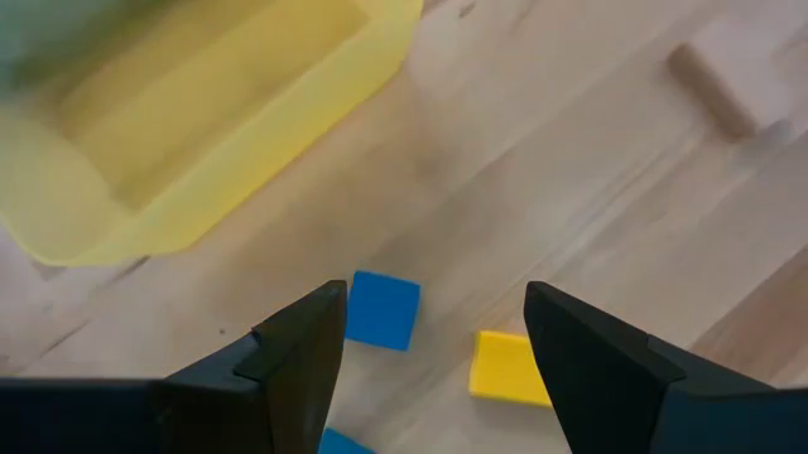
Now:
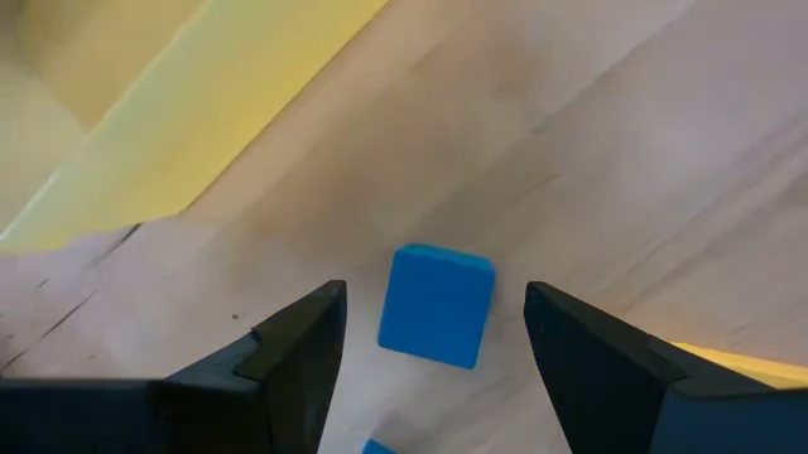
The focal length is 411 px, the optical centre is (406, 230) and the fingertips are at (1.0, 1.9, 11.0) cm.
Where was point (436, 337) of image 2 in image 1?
[380, 332]
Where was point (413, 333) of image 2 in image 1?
[364, 331]
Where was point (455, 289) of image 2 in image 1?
[393, 298]
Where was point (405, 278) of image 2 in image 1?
[360, 291]
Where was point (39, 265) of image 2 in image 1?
[47, 293]
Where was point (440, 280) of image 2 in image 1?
[383, 292]
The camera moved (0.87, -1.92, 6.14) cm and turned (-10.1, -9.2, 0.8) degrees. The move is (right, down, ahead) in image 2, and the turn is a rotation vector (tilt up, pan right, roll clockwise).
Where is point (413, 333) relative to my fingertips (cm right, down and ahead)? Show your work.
In image 1: (364, 331)
Lens distortion: small
Corrected for the turn = (364, 331) rotated by (10.1, 9.2, -0.8) degrees = (431, 256)
Parallax in y = 256 − 333 = -77 px
Pixels from centre = 256 − 230 = 26 px
Depth = (focal length × move down − pixels from centre × move ahead) ÷ parallax = (411 × (-1.92) − 26 × 6.14) ÷ (-77) = (-789.12 − 159.64) ÷ (-77) = -948.76 ÷ (-77) = 12.3 cm
Right of the camera = (x − centre x) × depth ÷ focal length = (413 − 406) × 12.3 ÷ 411 = 0.2 cm
Down from the camera = (y − centre y) × depth ÷ focal length = (333 − 230) × 12.3 ÷ 411 = 3.1 cm
From the fingertips = (right, down, depth) − fingertips = (0.2, 3.1, 12.3) − (1.0, 1.9, 11.0) = (-0.8, 1.2, 1.3) cm
Between the fingers? maybe
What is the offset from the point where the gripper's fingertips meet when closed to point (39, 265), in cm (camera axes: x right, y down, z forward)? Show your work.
In image 1: (47, 293)
Lens distortion: small
Corrected for the turn = (47, 293) rotated by (10.1, 9.2, -0.8) degrees = (153, 221)
Parallax in x = 153 − 39 = 114 px
Pixels from centre = 153 − 406 = -253 px
Depth = (focal length × move right − pixels from centre × move ahead) ÷ parallax = (411 × 0.87 − (-253) × 6.14) ÷ 114 = (357.57 − (-1553.42)) ÷ 114 = 1910.99 ÷ 114 = 16.8 cm
Right of the camera ≈ -15.2 cm
Down from the camera ≈ 1.4 cm
From the fingertips = (right, down, depth) − fingertips = (-15.2, 1.4, 16.8) − (1.0, 1.9, 11.0) = (-16.2, -0.5, 5.8) cm
Between the fingers? no
